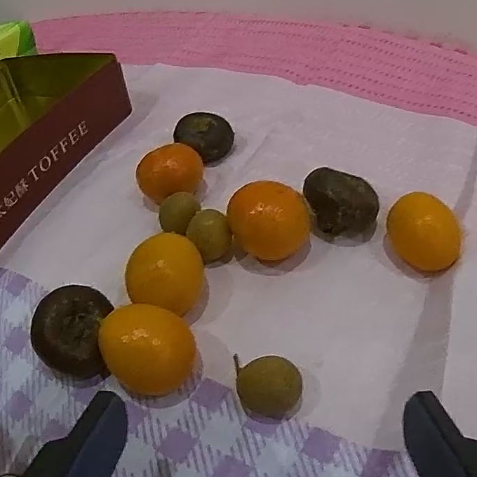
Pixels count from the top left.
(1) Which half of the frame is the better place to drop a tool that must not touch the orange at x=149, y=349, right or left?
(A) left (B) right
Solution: (B) right
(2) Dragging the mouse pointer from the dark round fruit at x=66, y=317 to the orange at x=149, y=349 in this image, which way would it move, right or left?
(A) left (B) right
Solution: (B) right
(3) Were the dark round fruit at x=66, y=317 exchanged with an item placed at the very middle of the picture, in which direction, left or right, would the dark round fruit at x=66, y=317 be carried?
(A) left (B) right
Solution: (B) right
